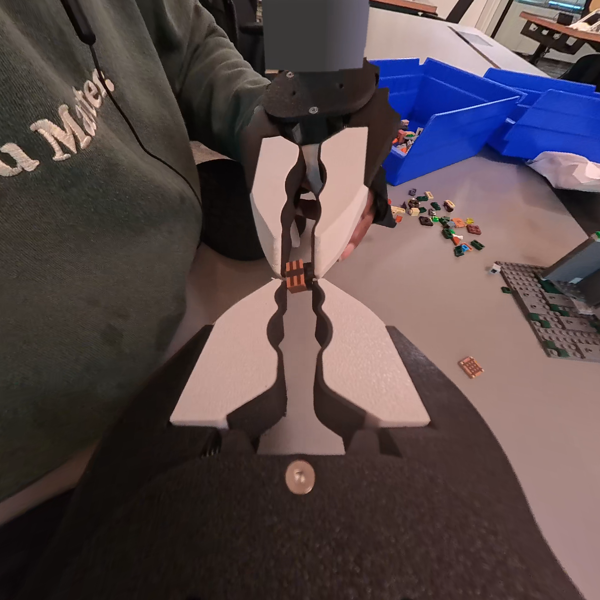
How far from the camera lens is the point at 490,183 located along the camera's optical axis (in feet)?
1.46

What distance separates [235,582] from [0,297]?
5.52 inches

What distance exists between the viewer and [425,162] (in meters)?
0.40

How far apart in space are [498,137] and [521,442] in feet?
1.82

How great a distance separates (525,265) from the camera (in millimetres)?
318

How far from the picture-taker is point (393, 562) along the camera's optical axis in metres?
0.04

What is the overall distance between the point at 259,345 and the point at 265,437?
0.12 m

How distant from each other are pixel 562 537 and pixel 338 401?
227 mm

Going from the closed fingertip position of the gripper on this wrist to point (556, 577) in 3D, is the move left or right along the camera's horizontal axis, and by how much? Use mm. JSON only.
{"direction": "right", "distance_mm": 42}

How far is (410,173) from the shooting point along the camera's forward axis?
398 millimetres

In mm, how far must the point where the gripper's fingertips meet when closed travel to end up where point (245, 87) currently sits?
264

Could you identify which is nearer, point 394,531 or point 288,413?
point 394,531

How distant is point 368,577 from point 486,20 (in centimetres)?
720.2

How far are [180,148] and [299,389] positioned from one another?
24.1 centimetres

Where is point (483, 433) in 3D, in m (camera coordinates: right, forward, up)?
(0.044, 0.061, -0.032)

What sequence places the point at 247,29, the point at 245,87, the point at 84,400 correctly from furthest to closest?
the point at 247,29
the point at 245,87
the point at 84,400

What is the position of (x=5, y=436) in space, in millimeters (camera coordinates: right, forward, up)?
(-133, 114, -61)

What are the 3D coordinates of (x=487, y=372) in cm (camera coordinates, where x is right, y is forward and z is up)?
(17.0, 22.9, -6.6)

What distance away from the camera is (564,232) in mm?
382

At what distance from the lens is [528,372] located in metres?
0.23

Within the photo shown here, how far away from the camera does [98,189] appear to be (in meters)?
0.15

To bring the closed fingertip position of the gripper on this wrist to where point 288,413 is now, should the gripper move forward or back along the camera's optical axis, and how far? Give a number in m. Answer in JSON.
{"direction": "forward", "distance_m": 0.044}

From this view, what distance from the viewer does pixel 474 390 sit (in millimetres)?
217

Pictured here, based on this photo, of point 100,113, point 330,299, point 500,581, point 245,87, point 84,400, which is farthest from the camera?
point 245,87

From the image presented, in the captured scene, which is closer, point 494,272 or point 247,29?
point 494,272

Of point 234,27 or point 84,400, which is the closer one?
point 84,400

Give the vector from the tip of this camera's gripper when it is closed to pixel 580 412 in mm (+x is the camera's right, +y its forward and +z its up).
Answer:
(242, 73, -105)
